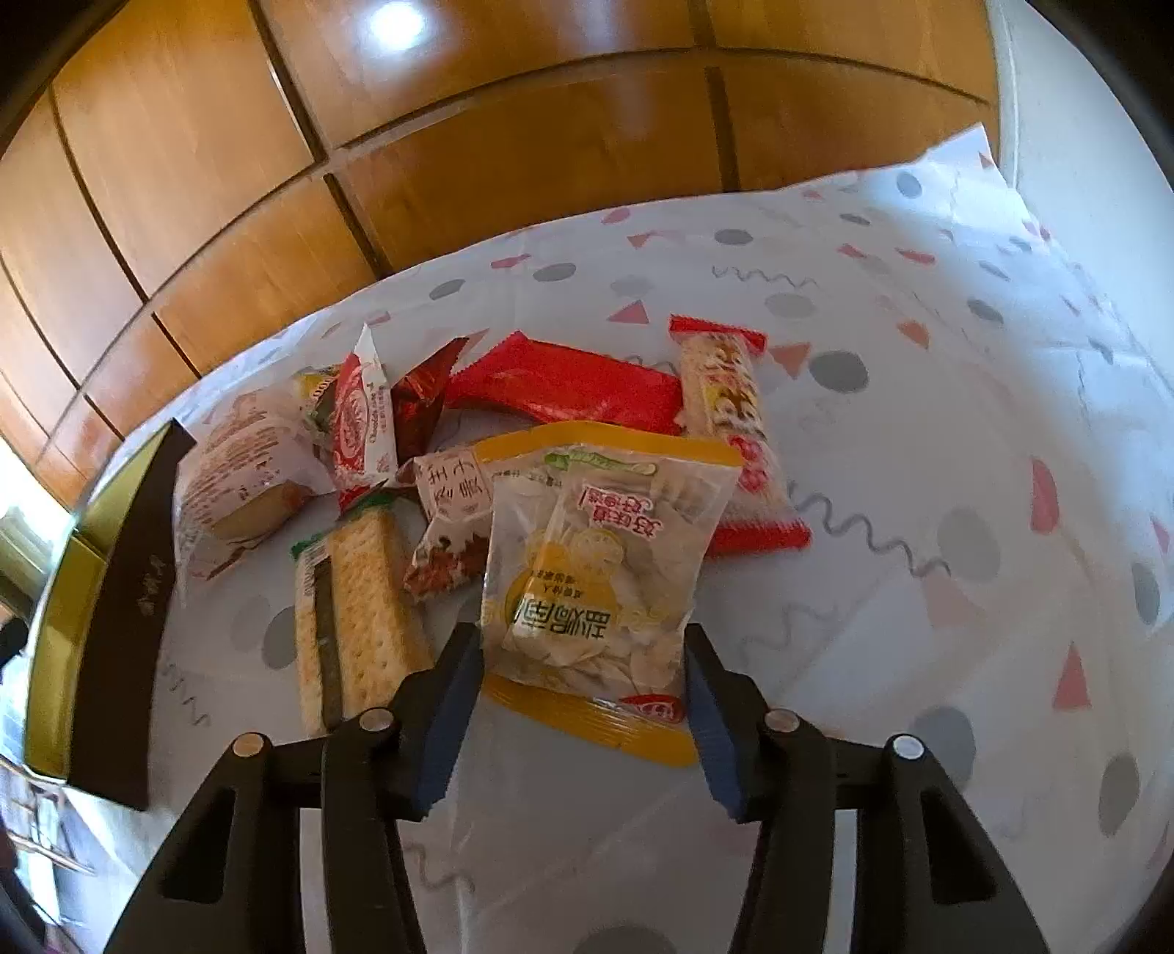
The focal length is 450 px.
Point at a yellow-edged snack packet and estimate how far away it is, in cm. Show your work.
Pixel: (601, 534)
Endpoints: (555, 691), (615, 426)
Span in pixels = √((615 - 555)² + (691 - 426)²) = 272 px
Actual span ≈ 7.1 cm
Depth = focal length × actual span / span in pixels = 450 × 7.1 / 272 = 11.7 cm
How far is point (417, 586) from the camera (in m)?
0.146
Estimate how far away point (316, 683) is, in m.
0.125
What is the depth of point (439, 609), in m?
0.153
